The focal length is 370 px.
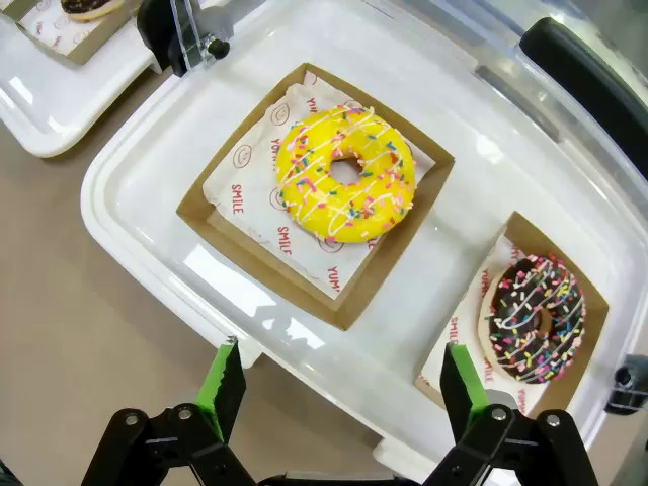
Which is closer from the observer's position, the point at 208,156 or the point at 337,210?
the point at 337,210

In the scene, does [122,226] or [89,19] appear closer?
[122,226]

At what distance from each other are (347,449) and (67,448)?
8.81 inches

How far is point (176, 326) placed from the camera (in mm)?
237

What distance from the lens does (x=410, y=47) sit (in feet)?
0.922

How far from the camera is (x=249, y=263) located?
0.231 meters

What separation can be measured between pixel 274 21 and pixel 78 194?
21.3 centimetres

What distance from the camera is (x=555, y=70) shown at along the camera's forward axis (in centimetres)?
7.5

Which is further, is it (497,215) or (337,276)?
(497,215)

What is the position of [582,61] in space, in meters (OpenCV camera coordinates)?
(0.066, -0.049, 0.068)

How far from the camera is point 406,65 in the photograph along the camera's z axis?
0.278 meters

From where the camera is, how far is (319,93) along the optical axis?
0.248m

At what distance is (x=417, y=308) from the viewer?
251 mm

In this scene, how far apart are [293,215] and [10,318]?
253mm

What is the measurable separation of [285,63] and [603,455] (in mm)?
483

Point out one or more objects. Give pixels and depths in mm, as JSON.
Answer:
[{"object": "chocolate sprinkle donut", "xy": [516, 345], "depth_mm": 215}]

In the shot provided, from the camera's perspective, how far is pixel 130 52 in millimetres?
256

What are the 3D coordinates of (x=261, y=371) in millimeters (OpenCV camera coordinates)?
(-43, 81, 239)
